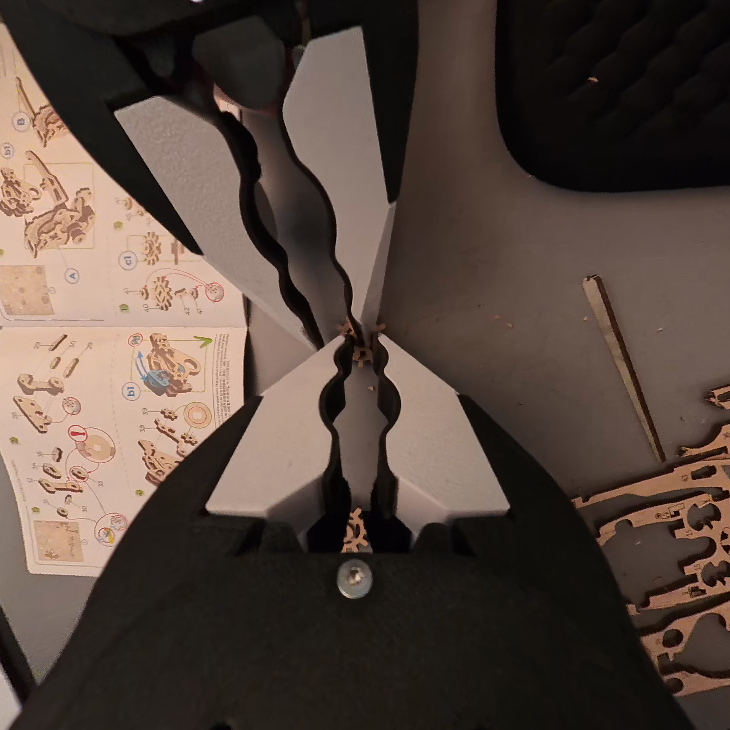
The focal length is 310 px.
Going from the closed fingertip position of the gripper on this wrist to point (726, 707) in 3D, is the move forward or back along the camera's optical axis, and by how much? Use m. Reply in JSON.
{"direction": "forward", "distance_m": 0.021}

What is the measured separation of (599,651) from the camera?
0.139 ft

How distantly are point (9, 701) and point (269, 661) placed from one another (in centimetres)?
31.5

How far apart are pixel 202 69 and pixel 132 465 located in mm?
186

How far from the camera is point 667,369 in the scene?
0.158 m

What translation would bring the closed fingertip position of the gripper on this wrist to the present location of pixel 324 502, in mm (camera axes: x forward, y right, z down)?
(-80, -9, 47)

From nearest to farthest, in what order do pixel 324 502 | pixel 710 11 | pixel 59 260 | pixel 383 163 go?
pixel 324 502 → pixel 383 163 → pixel 710 11 → pixel 59 260

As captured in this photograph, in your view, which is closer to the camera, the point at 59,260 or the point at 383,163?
the point at 383,163

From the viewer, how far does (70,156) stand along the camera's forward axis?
161mm

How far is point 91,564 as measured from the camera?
0.185 meters

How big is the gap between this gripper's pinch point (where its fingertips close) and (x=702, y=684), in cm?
26.8

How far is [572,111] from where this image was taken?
0.132 m

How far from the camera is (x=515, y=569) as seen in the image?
0.179 feet

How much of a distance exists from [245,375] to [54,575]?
0.577 ft

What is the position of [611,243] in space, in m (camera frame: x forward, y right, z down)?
(0.153, 0.123, -0.061)

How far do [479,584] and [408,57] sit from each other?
11.8 centimetres

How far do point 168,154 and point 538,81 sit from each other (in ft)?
0.499

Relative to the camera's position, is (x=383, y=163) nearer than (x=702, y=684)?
Yes

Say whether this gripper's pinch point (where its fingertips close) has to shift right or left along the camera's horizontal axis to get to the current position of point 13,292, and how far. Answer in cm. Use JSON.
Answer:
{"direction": "left", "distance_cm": 19.1}

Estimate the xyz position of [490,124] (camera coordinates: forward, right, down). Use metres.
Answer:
(0.151, 0.062, -0.118)

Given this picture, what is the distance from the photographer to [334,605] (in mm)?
47

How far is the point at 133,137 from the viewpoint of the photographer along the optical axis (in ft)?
0.273

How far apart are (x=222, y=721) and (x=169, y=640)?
0.043 ft

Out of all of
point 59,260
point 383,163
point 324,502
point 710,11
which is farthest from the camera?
point 59,260

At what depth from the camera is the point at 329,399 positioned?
0.321ft

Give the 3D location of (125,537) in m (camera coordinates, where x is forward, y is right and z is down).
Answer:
(0.060, -0.047, 0.034)

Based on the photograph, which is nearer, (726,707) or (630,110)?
(630,110)
